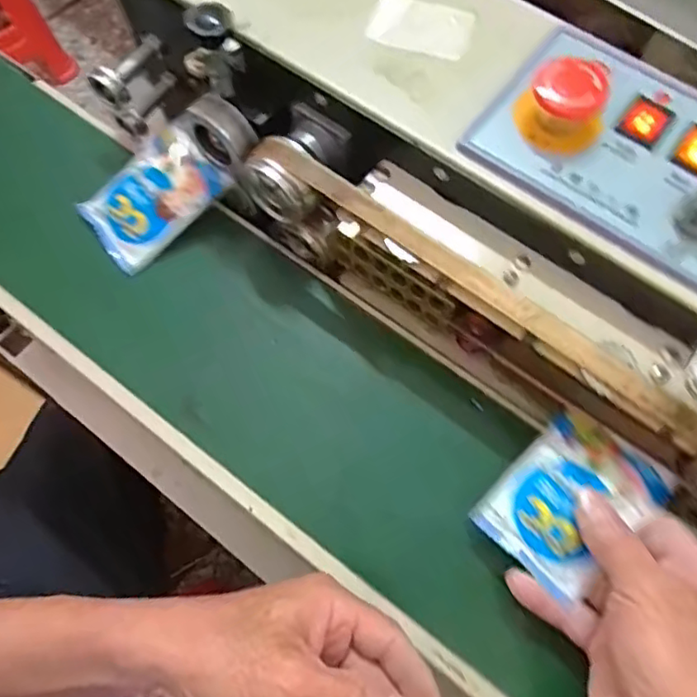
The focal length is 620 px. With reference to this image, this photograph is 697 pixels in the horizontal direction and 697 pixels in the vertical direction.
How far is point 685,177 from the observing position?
336 millimetres

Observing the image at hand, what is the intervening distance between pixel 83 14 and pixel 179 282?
1.677 m

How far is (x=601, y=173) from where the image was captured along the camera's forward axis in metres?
0.337

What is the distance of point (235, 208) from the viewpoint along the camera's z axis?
1.463 feet

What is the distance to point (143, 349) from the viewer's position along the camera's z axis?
44.3 cm

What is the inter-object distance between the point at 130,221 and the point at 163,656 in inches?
11.24

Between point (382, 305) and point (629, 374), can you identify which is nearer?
point (629, 374)

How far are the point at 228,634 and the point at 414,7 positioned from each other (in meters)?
0.374

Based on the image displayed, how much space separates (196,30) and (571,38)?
0.222m

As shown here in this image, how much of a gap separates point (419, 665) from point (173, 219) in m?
0.321

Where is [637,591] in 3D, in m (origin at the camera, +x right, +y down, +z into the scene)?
(0.131, 0.110, 0.281)

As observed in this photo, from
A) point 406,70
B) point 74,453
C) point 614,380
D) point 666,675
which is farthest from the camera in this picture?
point 74,453

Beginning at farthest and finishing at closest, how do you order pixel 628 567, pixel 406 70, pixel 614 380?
1. pixel 406 70
2. pixel 614 380
3. pixel 628 567

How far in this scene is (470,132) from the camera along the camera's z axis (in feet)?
1.148

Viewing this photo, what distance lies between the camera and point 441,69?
14.58 inches

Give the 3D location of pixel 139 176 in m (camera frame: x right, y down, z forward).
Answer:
(-0.149, -0.123, 0.444)

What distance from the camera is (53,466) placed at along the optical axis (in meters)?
0.660

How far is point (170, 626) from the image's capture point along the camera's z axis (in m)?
0.296

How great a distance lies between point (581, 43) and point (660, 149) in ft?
0.281

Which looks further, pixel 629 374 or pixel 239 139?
pixel 239 139

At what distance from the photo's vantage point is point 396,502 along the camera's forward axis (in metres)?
0.424

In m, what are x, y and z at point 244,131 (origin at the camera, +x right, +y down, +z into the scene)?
(-0.066, -0.139, 0.398)

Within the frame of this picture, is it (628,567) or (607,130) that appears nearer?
(628,567)
